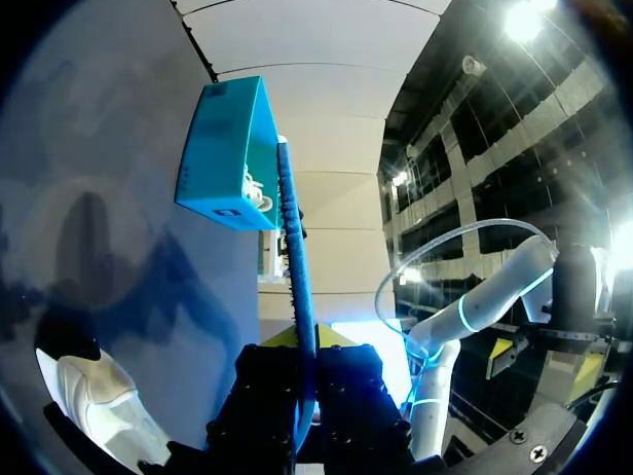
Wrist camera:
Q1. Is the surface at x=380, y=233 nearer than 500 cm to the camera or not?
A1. Yes

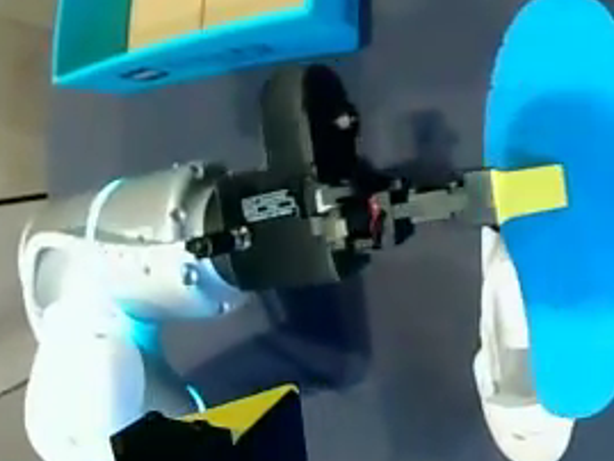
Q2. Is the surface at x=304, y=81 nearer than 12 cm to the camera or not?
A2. No

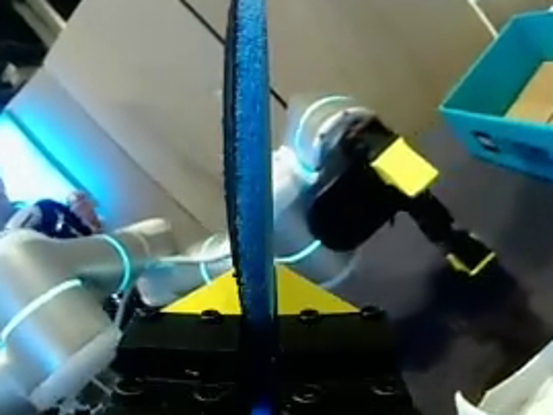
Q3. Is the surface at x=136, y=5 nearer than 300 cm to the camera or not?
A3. Yes

